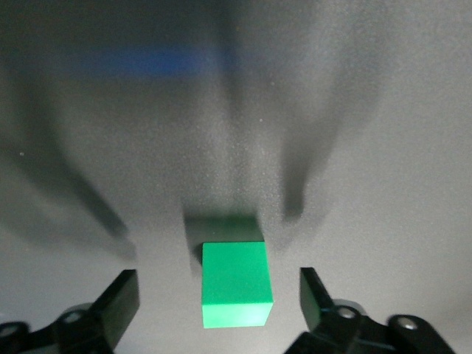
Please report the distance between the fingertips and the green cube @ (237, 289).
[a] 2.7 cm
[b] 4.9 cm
[a] 2.7 cm
